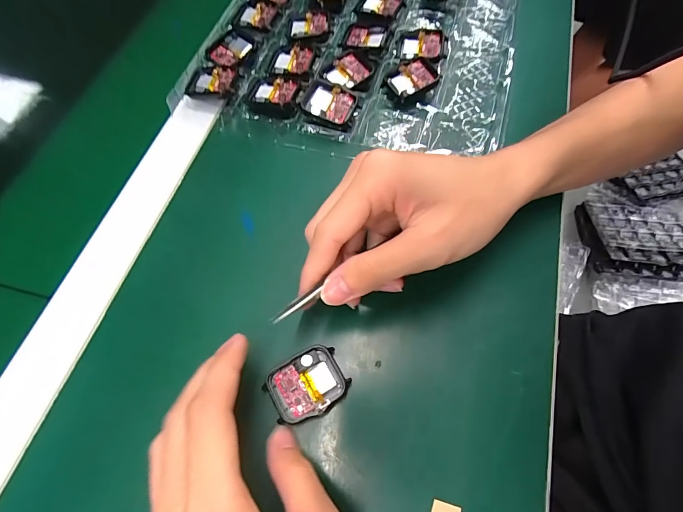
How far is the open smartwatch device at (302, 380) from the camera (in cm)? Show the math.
Endpoints: (278, 418), (350, 380)
Real size ≈ 4.9 cm
Size in the image = √((350 - 278)² + (418 - 380)²) = 81 px
Focal length ≈ 360 px
Depth = focal length · real size / size in the image = 360 · 4.9 / 81 = 21.8 cm
